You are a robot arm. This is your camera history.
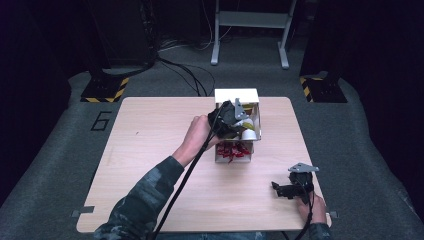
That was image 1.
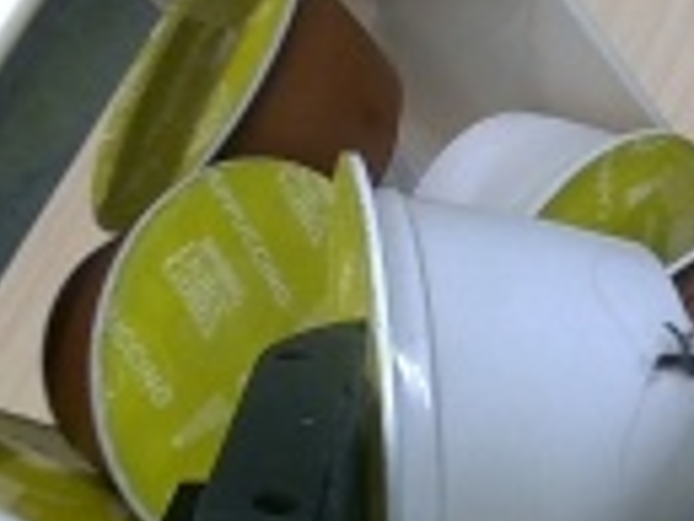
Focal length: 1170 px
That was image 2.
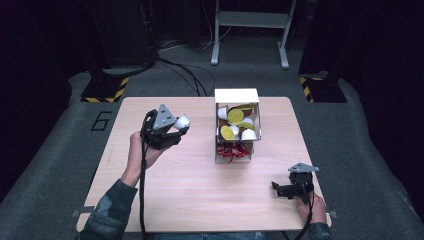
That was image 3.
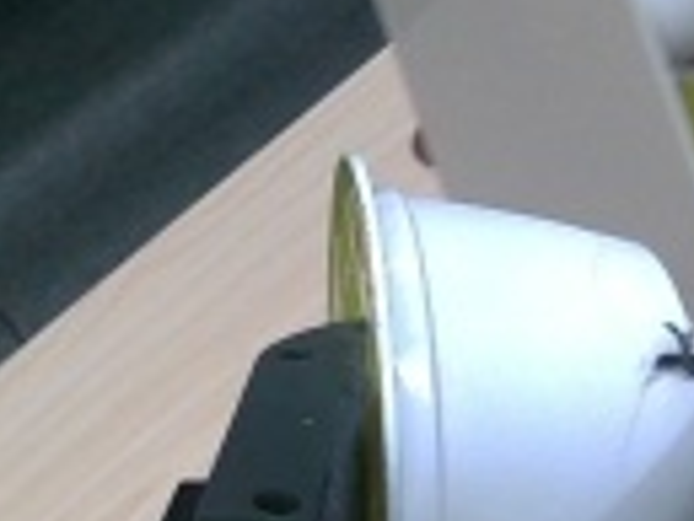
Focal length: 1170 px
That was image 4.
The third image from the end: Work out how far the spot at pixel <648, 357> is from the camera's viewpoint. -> 97 mm.
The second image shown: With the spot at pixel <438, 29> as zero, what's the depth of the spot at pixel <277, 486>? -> -106 mm.
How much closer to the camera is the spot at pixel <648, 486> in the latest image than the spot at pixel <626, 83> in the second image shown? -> 86 mm.
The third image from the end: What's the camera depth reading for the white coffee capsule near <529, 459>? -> 91 mm.
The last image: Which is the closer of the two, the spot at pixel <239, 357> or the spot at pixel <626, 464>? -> The spot at pixel <626, 464>.
